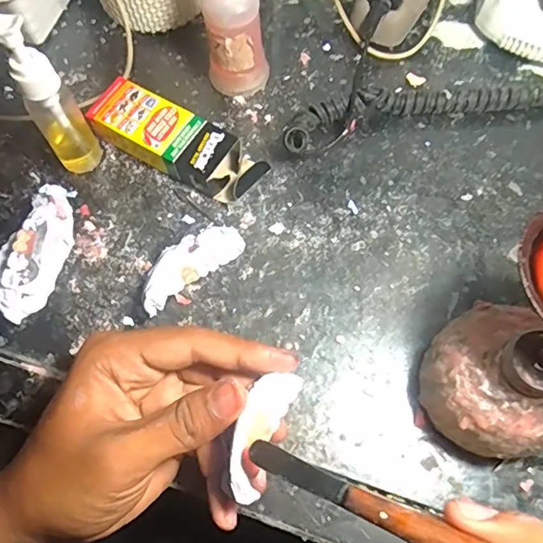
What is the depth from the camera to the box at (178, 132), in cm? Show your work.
Opposite edges: (97, 99), (256, 183)
Actual span across the view ≈ 12.2 cm
Span in pixels = sqrt((256 - 97)^2 + (183 - 99)^2) = 180 px
Focal length ≈ 510 px
Distance = focal length * actual span / span in pixels = 510 * 12.2 / 180 = 34.6 cm
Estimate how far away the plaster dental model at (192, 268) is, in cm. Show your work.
Opposite edges: (142, 300), (238, 231)
Actual span across the view ≈ 7.3 cm
Span in pixels = sqrt((238 - 142)^2 + (300 - 231)^2) = 118 px
Distance = focal length * actual span / span in pixels = 510 * 7.3 / 118 = 31.6 cm
